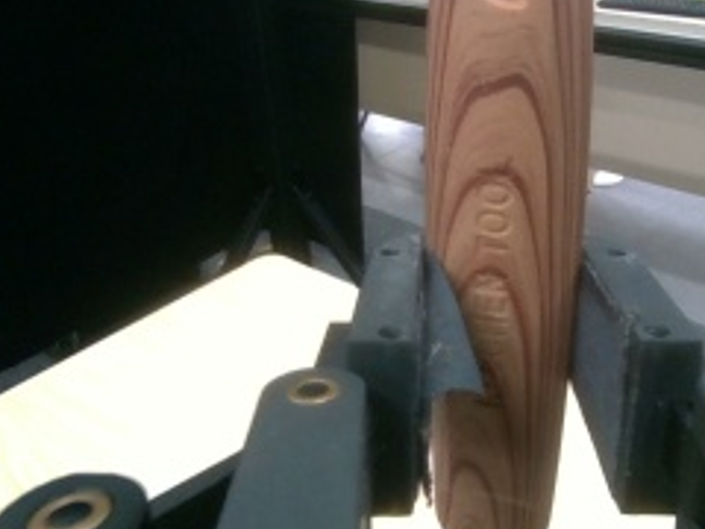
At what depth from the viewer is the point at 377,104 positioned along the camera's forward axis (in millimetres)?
1892

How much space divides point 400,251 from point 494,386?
26mm

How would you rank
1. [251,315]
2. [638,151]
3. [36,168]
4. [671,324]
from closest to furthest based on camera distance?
1. [671,324]
2. [251,315]
3. [36,168]
4. [638,151]

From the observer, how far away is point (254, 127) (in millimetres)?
1467

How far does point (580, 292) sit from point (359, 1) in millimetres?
1355

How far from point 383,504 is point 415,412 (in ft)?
0.04

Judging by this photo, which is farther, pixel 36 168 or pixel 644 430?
pixel 36 168

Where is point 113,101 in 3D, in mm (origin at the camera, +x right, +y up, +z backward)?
(-406, 282, -1153)

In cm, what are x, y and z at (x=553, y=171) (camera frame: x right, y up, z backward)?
(2.8, 1.3, -8.5)

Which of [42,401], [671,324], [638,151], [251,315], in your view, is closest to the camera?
[671,324]

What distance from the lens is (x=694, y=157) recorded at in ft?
4.59

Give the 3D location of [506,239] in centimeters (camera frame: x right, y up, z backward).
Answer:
(2.2, 0.4, -8.9)

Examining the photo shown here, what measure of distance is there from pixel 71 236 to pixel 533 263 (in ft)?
3.89

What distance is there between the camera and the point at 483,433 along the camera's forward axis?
104 mm

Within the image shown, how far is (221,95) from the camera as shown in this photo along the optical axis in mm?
1359

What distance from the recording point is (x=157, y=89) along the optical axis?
1222 mm

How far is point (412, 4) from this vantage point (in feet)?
4.26

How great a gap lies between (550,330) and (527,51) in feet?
0.13

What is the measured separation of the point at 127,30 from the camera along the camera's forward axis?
113.2 centimetres

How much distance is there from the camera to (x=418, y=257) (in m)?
0.10

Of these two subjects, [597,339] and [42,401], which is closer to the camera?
[597,339]

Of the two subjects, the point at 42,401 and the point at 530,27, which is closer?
the point at 530,27

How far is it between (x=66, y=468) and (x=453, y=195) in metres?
0.51
